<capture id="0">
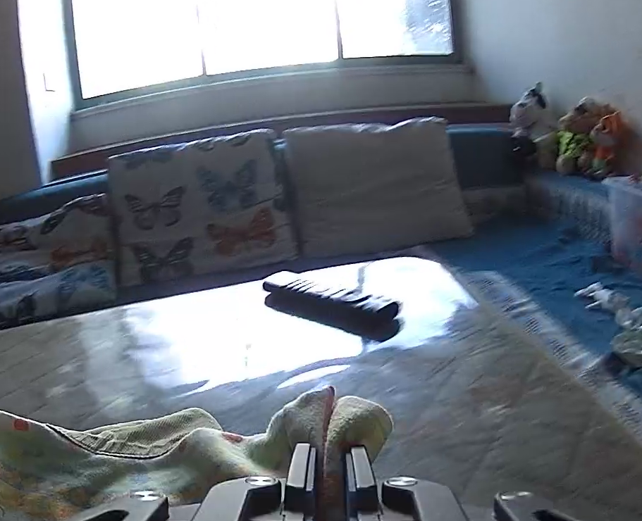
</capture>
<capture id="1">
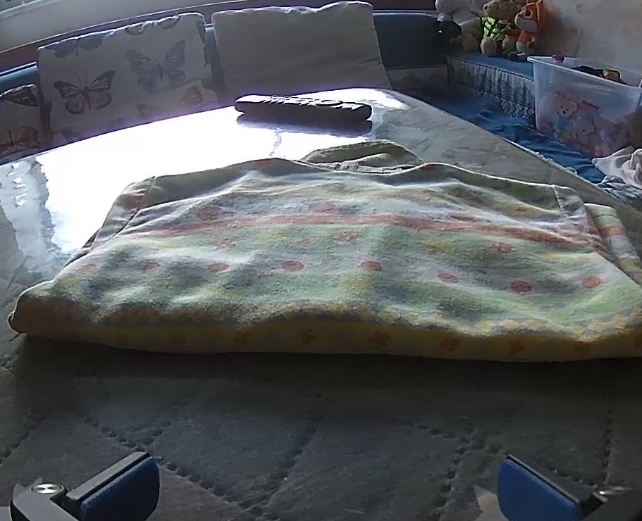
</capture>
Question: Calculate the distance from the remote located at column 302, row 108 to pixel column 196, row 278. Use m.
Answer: About 0.36 metres.

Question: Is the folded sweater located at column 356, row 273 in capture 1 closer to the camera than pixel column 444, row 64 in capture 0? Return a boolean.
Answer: True

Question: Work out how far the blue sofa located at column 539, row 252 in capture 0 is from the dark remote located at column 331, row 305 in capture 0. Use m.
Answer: About 1.23 metres.

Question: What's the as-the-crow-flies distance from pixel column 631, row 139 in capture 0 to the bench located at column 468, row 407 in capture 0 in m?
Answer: About 1.63 metres.

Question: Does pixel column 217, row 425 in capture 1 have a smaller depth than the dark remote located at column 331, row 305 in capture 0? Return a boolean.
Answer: True

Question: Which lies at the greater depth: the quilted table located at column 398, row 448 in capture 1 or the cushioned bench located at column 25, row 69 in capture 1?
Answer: The cushioned bench.

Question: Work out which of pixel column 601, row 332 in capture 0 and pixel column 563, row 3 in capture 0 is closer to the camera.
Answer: Pixel column 601, row 332 in capture 0.

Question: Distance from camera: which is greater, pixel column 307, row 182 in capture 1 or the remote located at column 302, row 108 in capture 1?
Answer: The remote located at column 302, row 108 in capture 1.

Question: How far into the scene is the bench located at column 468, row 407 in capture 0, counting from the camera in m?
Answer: About 0.34 metres.

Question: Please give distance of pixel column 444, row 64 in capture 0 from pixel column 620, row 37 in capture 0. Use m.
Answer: About 1.27 metres.

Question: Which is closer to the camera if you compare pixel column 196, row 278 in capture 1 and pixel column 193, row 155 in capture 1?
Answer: Pixel column 196, row 278 in capture 1.

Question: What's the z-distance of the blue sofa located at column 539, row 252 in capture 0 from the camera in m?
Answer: About 1.53 metres.

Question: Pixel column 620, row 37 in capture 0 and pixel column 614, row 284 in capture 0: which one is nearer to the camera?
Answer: Pixel column 614, row 284 in capture 0.

